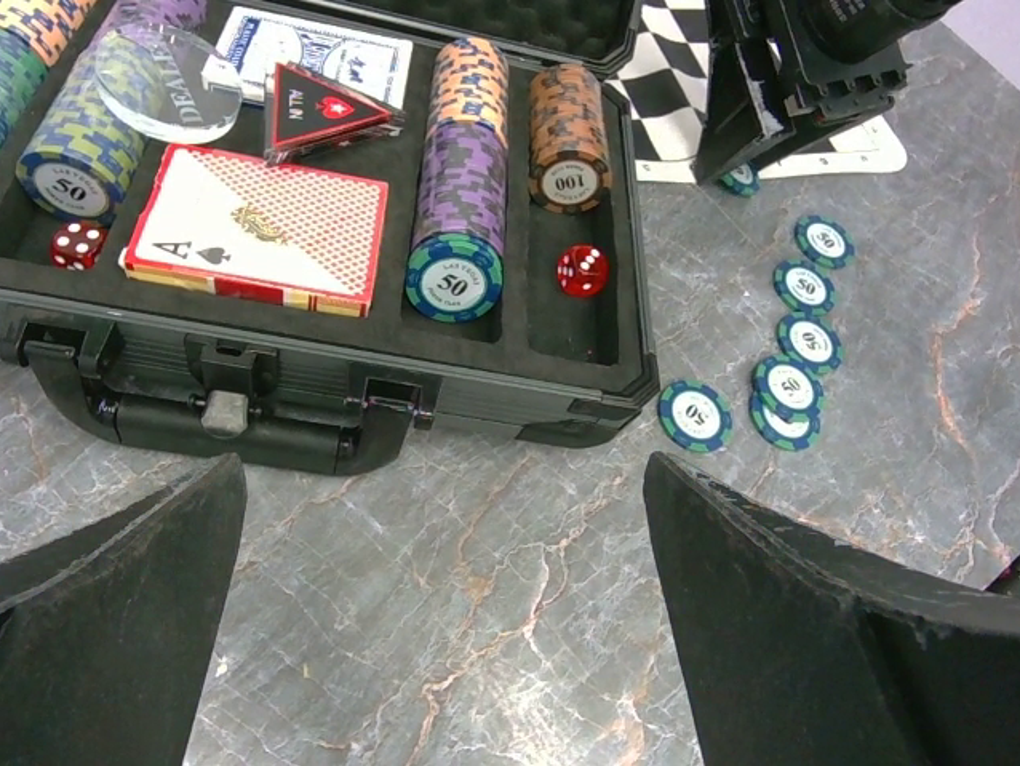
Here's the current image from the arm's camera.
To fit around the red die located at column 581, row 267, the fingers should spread 0.9 in.
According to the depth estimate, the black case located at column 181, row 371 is 10.6 in from the camera.
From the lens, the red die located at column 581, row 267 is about 12.4 in away.
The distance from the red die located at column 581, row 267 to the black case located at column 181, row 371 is 7.0 in.
